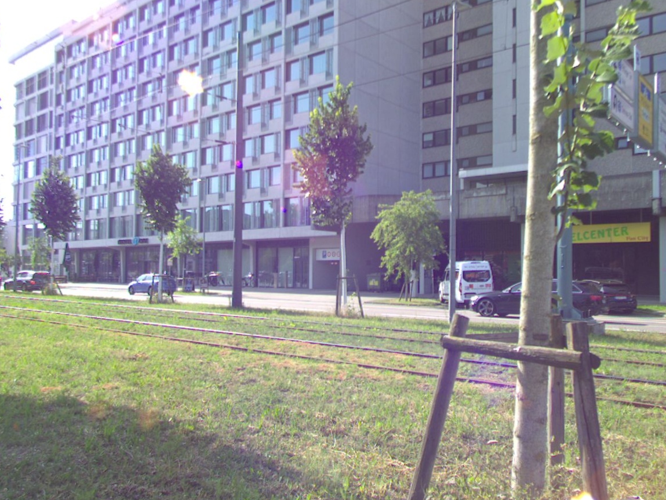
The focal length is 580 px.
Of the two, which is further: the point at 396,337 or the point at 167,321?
the point at 167,321

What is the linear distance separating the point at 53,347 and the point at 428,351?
21.7 ft

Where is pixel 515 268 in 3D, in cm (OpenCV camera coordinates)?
(1299, 133, 4141)

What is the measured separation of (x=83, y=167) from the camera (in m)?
70.9

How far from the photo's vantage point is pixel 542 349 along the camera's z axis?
10340mm

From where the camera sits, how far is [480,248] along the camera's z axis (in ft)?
142

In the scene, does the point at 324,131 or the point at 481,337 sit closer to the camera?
the point at 481,337

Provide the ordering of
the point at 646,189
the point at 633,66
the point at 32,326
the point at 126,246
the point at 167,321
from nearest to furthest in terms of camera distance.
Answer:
the point at 633,66 → the point at 32,326 → the point at 167,321 → the point at 646,189 → the point at 126,246

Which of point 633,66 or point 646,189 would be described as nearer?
point 633,66

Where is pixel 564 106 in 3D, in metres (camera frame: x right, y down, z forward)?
(0.96, -0.58, 2.41)

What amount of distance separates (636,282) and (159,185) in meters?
29.2

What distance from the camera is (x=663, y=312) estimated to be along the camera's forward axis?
82.3 ft

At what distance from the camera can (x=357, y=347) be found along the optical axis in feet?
33.3

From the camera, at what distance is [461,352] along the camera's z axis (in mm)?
9842

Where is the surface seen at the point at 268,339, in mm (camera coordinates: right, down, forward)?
(-1280, 1725, 11535)

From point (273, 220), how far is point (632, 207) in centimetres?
2800

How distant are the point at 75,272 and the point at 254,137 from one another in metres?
38.5

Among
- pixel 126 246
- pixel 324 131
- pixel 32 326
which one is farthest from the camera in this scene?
pixel 126 246

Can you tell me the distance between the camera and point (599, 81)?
90.3 inches

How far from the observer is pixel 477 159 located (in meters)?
50.0

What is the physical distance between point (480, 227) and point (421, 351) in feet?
114

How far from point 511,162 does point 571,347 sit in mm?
37288

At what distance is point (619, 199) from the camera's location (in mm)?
30586
